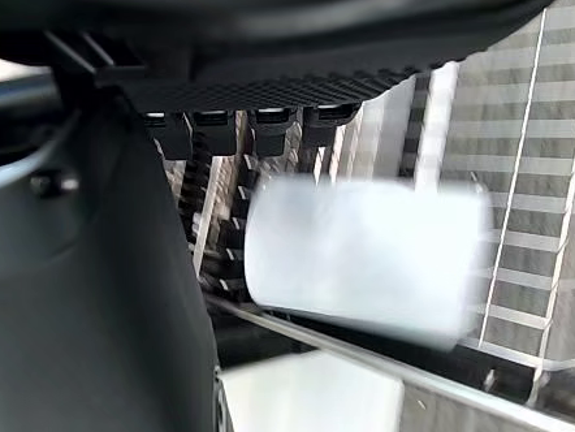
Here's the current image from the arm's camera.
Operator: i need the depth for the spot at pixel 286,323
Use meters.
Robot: 0.267
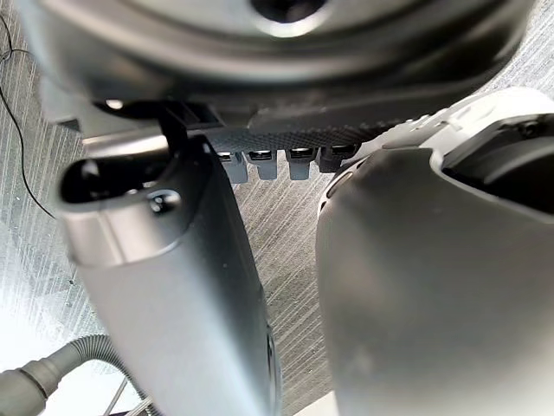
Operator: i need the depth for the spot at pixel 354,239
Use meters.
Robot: 0.115
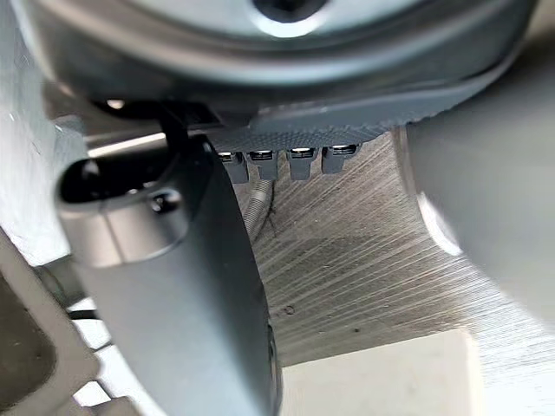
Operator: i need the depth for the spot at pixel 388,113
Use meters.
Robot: 0.063
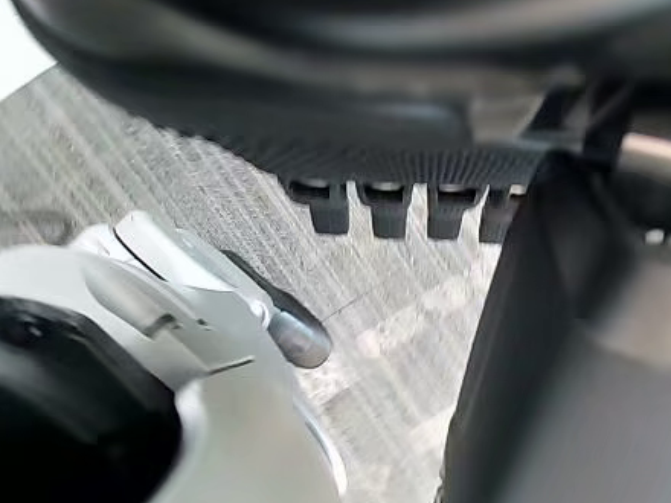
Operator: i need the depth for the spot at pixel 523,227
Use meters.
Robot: 0.052
